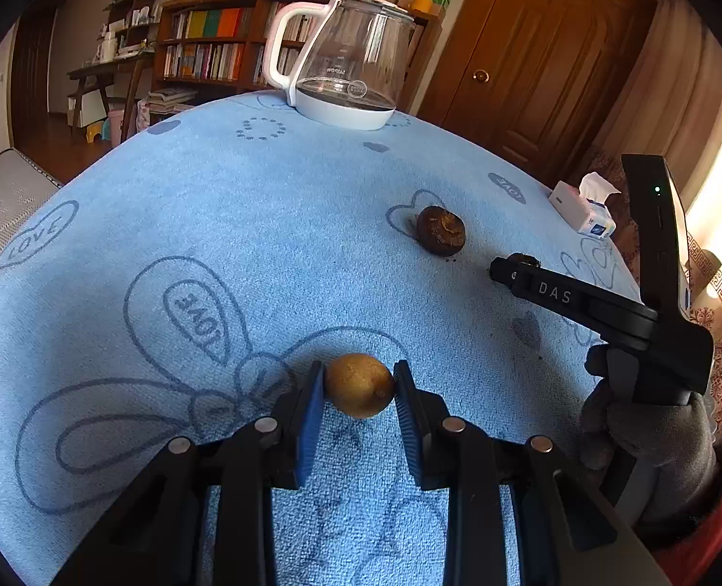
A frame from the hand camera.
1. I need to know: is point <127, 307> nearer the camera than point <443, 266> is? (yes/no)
yes
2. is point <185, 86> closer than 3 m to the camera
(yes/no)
yes
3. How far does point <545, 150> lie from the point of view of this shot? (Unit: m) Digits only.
1.083
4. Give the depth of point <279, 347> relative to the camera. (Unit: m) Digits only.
0.128
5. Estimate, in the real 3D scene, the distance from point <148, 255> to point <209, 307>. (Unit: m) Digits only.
0.052
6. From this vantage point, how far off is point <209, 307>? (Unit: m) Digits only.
0.127
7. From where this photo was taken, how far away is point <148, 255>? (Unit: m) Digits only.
0.130
